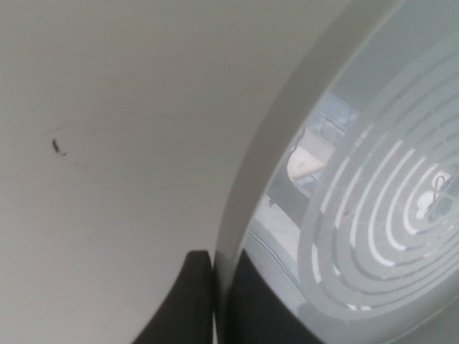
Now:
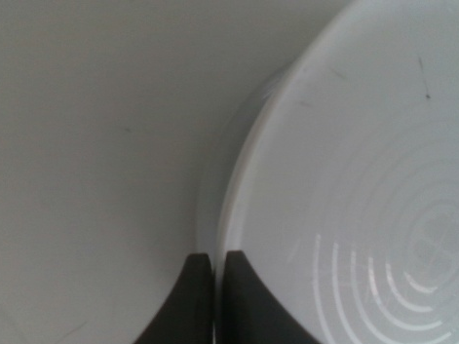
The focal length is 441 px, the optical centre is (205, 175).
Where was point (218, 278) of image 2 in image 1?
on the gripper
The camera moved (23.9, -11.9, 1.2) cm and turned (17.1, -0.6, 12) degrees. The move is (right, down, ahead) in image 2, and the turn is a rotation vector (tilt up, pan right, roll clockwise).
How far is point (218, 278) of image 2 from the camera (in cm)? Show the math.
In image 1: it moves with the camera, so can't triangulate
Estimated depth ≈ 11.1 cm
